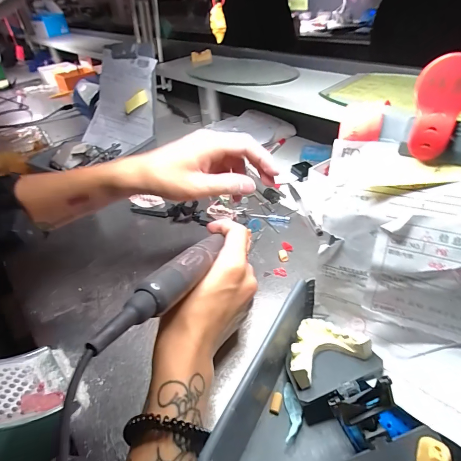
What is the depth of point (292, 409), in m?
0.24
